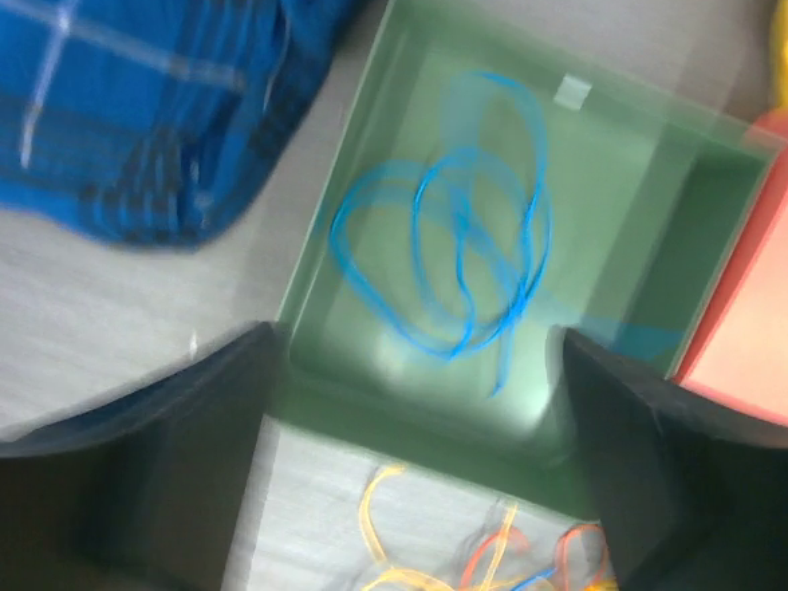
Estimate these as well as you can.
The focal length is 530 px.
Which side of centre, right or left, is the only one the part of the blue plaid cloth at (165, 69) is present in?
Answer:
Left
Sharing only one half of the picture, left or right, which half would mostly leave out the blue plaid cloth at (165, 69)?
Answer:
Right
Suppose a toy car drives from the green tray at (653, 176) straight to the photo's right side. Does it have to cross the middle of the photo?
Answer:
No
